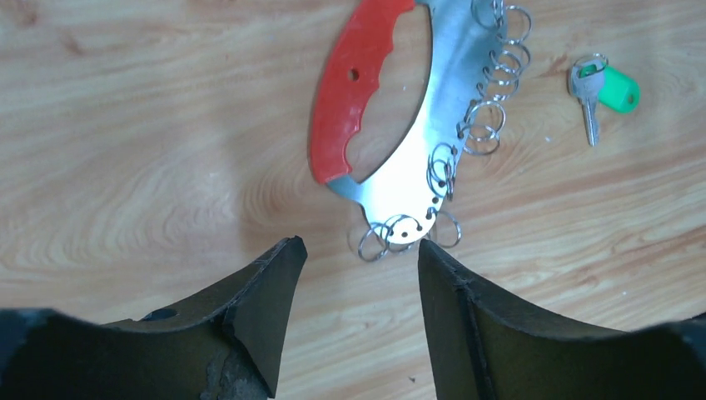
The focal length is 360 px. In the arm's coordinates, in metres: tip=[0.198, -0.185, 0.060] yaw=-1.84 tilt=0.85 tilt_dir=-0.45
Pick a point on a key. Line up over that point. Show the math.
Key: pixel (587, 85)
Going straight down, the gripper lands at: (336, 228)
Gap right in the picture ≈ 0.156 m
Gap up in the picture ≈ 0.089 m
Picture right, in the arm's axes = (cos(yaw), sin(yaw)) = (cos(-1.84), sin(-1.84)) = (-0.266, -0.964)
Picture up, in the arm's axes = (-sin(yaw), cos(yaw)) = (0.964, -0.266)
Move = gap right × picture right + gap up × picture up = 0.156 × (-0.266, -0.964) + 0.089 × (0.964, -0.266) = (0.044, -0.174) m
Target = tip + move = (0.198, -0.185) + (0.044, -0.174) = (0.242, -0.359) m
Length of the move = √(0.044² + (-0.174)²) = 0.179 m
Lined up before the move (within 0.02 m)? 0.179 ≥ 0.02, so no
